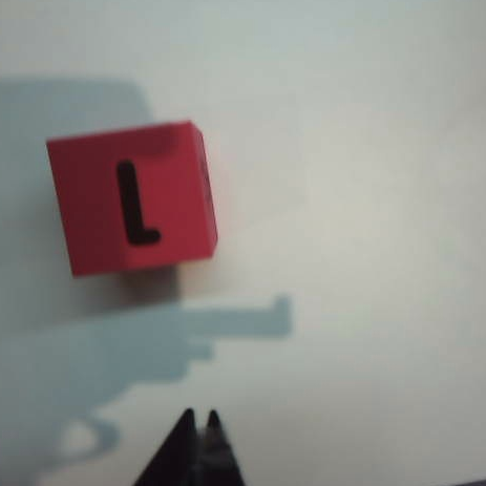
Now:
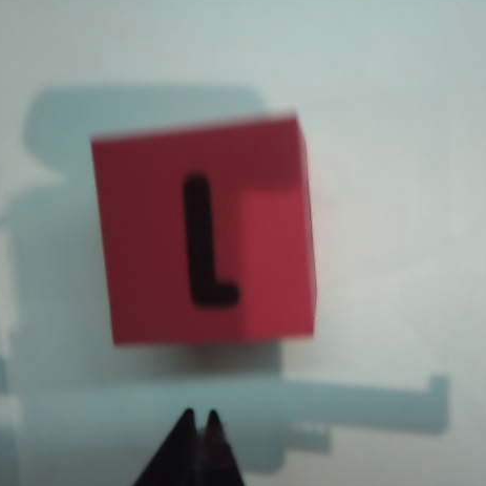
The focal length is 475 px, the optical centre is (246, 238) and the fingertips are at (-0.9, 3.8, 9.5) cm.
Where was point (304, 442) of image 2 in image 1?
[198, 352]
